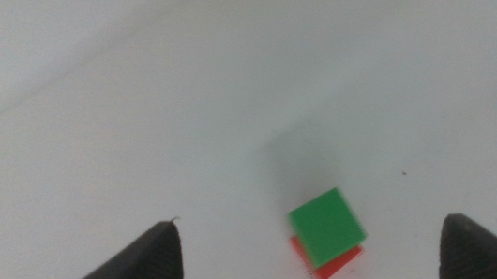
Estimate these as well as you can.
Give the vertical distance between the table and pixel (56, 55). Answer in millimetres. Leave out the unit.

45

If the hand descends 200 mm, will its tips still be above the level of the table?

Yes

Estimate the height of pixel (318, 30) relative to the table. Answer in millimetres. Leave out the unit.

0

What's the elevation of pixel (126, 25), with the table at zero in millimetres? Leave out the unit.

28

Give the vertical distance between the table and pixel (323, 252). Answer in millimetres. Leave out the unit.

104

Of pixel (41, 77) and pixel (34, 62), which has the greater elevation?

pixel (34, 62)

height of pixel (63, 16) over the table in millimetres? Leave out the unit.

91

